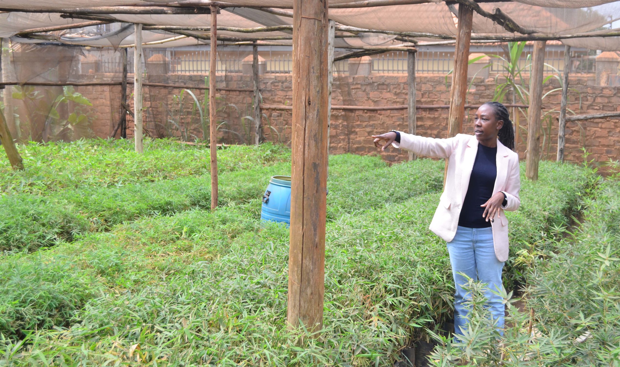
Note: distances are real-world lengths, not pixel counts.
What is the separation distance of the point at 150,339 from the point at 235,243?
63.3 inches

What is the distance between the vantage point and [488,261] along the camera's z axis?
288 cm

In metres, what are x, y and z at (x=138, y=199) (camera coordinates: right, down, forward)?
(-1.91, 0.17, 5.40)

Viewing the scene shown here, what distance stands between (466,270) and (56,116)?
9.27 m

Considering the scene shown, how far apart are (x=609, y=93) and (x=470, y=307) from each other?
8.82m

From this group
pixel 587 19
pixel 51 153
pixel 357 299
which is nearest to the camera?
pixel 357 299

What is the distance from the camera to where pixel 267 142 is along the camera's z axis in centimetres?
1087

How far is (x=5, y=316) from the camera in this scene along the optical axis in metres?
2.47

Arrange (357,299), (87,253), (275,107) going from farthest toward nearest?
(275,107) > (87,253) > (357,299)

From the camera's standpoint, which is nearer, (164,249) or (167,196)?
(164,249)

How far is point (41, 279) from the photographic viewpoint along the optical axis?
2.86m

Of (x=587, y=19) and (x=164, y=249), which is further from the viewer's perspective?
(x=587, y=19)

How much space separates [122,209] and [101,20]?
3.45 metres

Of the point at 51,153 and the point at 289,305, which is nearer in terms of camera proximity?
the point at 289,305

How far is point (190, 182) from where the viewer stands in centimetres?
625

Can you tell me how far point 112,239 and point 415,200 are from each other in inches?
124

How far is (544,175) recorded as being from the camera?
7.49m

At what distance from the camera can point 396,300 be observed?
2773mm

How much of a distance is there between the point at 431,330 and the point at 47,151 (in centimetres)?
722

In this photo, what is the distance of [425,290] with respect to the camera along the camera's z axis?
119 inches

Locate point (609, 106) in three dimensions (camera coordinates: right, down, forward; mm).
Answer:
(5635, -1440, 9156)

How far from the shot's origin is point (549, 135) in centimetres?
953

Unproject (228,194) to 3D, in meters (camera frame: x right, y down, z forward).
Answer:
(-0.98, 0.13, 5.86)
